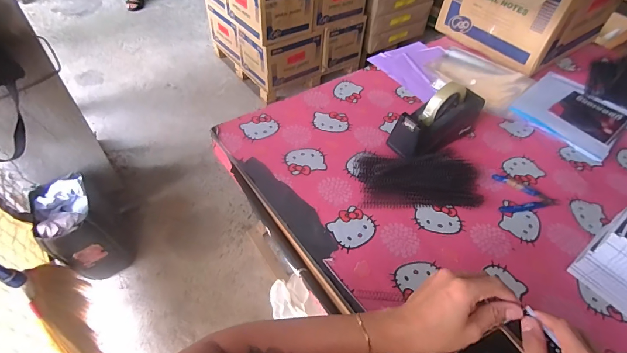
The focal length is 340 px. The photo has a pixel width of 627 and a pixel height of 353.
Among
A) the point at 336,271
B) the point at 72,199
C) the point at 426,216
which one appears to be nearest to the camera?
the point at 336,271

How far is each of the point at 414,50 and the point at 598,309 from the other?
0.78 m

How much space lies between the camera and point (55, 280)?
1077 millimetres

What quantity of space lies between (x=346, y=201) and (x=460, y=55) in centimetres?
66.7

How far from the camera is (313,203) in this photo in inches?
24.77

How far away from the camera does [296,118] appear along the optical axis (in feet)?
2.59

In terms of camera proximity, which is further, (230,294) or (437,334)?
(230,294)

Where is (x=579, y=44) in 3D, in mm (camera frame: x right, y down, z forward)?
(856, -426, 1088)

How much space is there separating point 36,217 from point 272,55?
1.39m

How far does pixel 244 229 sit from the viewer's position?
5.375 ft

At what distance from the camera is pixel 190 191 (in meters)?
1.80

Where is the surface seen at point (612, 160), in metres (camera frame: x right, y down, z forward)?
(0.670, -0.036, 0.759)

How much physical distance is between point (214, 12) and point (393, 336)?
2.53 metres

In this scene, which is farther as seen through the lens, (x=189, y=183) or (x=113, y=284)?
(x=189, y=183)

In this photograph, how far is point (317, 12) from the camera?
2052 millimetres

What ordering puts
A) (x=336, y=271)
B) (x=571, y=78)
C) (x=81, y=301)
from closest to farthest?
(x=336, y=271) → (x=571, y=78) → (x=81, y=301)

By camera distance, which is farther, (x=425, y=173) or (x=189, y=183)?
(x=189, y=183)

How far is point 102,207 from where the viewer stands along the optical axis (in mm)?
1338

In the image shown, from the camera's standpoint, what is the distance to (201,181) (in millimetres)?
1845

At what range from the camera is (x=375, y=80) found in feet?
3.00

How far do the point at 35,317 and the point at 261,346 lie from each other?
2.931ft

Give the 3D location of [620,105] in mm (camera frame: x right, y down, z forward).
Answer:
(816, -189, 900)

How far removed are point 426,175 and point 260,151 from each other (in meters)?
0.34
